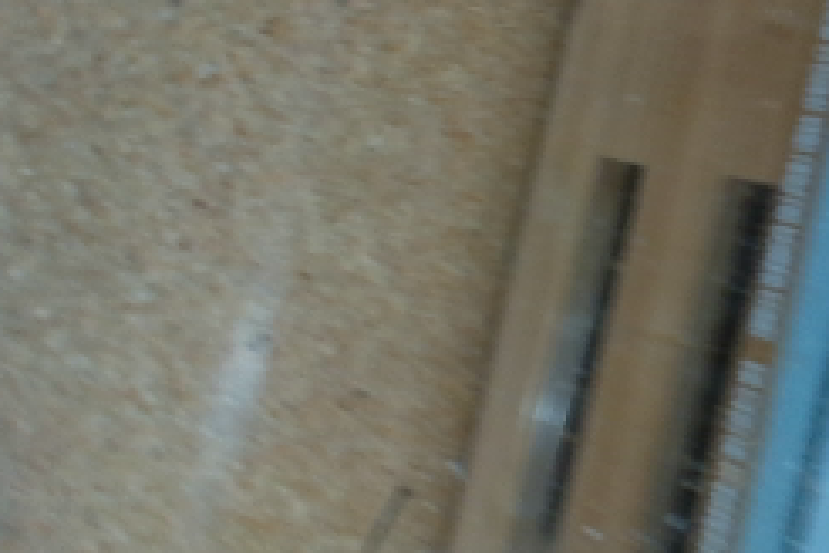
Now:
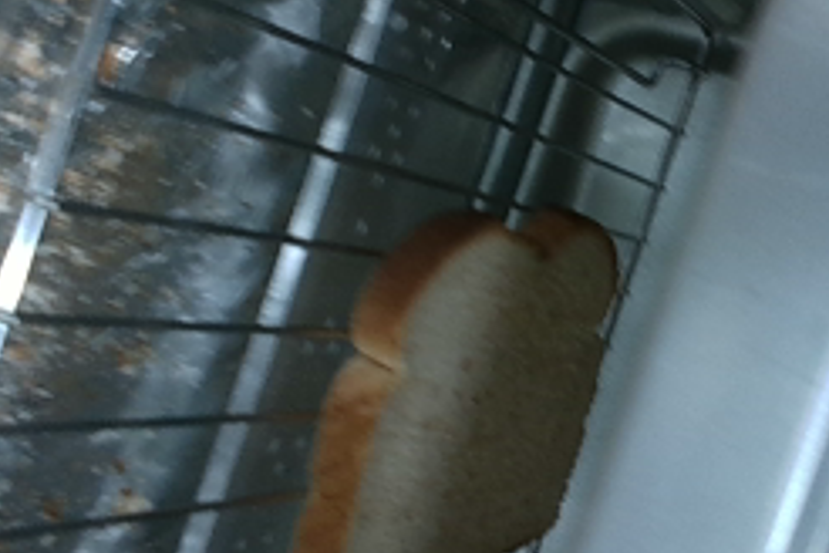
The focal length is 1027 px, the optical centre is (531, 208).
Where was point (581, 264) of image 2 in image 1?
out of view
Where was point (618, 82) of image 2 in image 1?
out of view
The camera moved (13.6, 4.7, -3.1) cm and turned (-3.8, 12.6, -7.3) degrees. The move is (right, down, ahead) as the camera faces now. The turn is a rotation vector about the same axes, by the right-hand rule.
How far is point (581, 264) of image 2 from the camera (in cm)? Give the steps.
Match in image 1: out of view, so can't triangulate
Estimated depth ≈ 26.8 cm
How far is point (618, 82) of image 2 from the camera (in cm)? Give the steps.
Match in image 1: out of view, so can't triangulate
Estimated depth ≈ 35.0 cm
